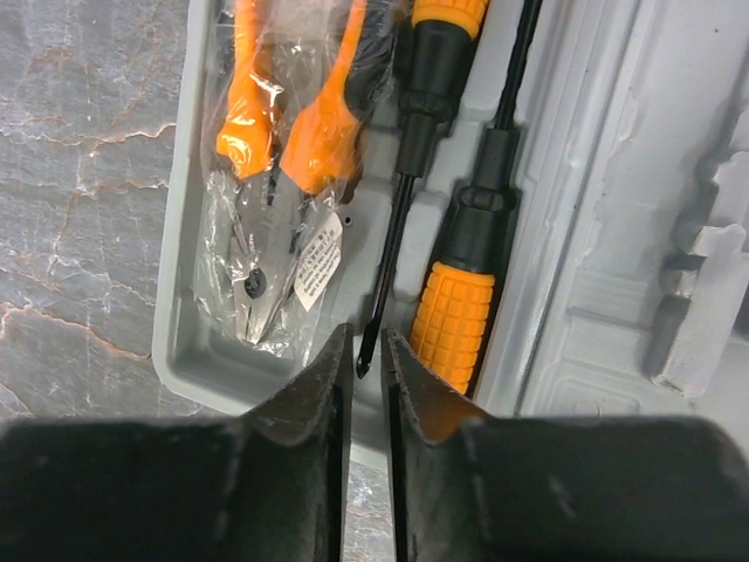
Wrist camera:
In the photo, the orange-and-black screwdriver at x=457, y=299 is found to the right of the gripper.
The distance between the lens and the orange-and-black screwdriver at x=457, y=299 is 13.5 centimetres.
